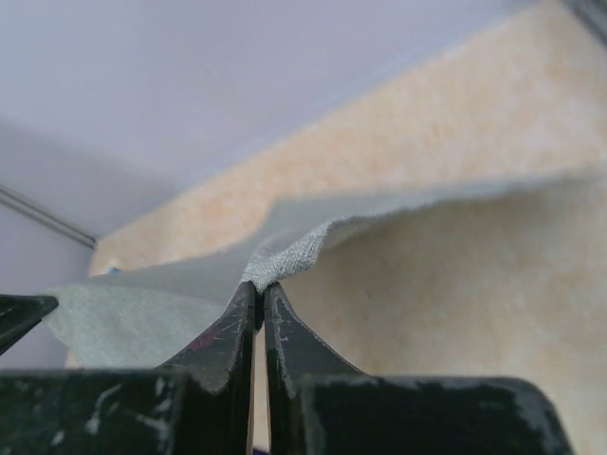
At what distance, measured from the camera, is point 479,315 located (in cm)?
48.1

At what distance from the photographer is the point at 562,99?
1.839ft

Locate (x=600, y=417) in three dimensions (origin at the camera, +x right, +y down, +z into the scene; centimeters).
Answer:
(26.6, 17.1, 38.3)

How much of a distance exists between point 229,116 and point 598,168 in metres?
0.616

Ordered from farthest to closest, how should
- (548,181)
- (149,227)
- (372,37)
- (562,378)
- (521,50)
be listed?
(149,227) > (372,37) > (521,50) > (548,181) > (562,378)

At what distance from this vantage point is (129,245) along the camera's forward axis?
3.230ft

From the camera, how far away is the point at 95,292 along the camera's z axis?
0.432 m

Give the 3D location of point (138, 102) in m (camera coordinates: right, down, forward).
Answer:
(-0.324, -0.246, 0.785)

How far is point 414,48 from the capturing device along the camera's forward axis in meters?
0.747

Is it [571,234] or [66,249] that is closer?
[571,234]

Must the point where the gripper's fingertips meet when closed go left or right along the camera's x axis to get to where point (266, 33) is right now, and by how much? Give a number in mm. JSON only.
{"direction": "left", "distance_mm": 50}

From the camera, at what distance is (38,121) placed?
797mm

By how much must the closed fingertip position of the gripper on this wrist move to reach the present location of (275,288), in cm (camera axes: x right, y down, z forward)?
(0.6, -0.2, -1.9)

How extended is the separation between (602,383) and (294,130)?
2.097 ft

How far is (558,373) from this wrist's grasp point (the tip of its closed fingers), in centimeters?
39.4

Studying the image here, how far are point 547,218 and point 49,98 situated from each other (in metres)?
0.855

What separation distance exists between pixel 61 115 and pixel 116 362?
2.038 feet

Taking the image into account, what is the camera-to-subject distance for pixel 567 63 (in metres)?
0.582

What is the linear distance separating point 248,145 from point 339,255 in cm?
38.4

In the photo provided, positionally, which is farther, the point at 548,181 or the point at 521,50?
the point at 521,50

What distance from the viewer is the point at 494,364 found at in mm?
448

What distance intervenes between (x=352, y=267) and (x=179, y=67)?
47.9cm

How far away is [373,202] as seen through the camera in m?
0.637

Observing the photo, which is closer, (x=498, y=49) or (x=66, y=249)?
(x=498, y=49)

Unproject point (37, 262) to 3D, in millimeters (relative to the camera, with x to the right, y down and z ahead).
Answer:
(-654, 85, 956)

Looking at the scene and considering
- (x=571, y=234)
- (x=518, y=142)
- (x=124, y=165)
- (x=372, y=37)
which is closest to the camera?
(x=571, y=234)

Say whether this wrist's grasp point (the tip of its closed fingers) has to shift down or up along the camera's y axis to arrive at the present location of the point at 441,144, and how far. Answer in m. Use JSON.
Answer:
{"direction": "up", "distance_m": 0.145}
